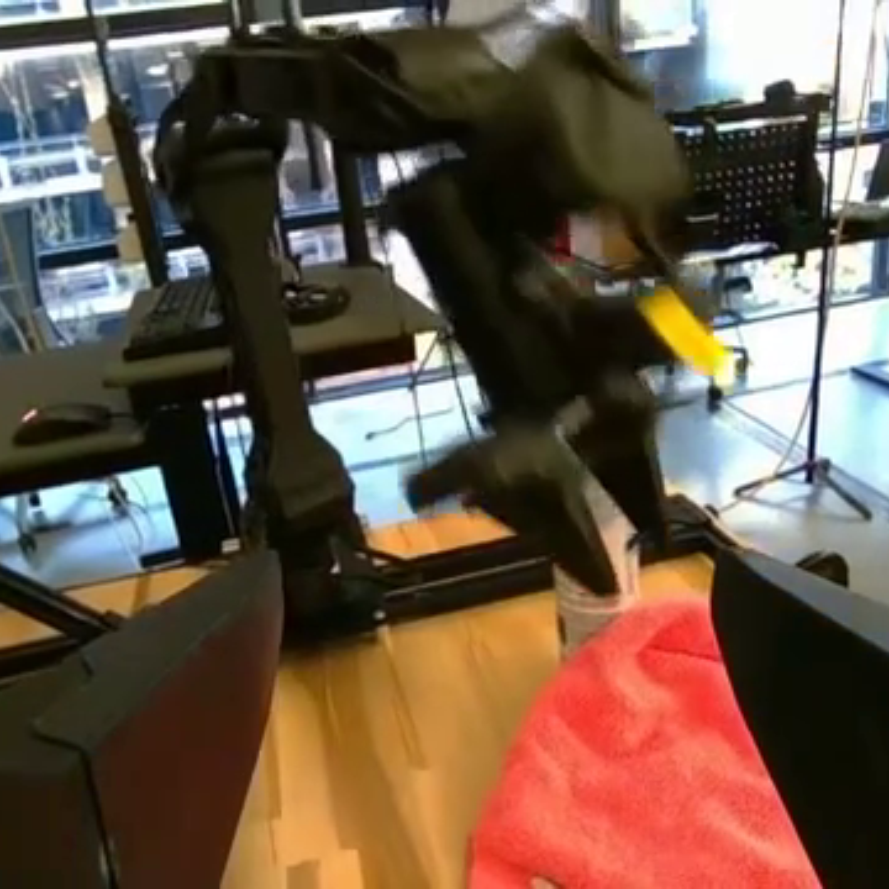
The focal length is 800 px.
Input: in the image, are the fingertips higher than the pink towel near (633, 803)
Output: Yes.
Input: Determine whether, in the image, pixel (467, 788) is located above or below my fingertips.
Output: Below.
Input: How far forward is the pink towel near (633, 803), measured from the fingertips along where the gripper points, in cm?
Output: About 26.2 cm.
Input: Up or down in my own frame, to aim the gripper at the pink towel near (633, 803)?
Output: Down.
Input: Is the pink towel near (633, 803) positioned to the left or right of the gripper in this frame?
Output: Right.
